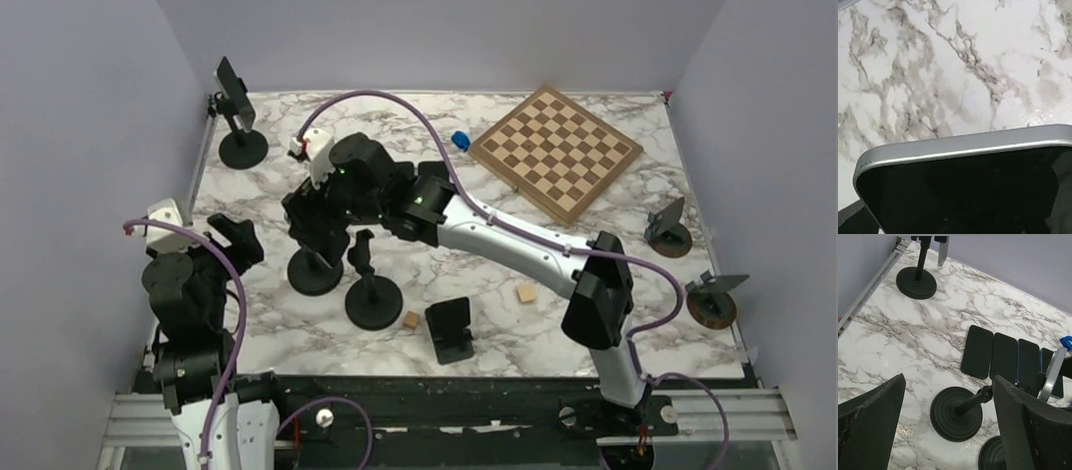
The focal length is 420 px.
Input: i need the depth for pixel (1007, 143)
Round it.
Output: 4 inches
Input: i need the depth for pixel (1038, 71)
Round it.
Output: 16 inches
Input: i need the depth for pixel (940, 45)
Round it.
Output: 17 inches
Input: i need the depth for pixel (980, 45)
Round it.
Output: 17 inches
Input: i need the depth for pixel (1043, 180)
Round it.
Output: 5 inches
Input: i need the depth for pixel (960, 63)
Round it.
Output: 17 inches
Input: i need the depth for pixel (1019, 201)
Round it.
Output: 5 inches
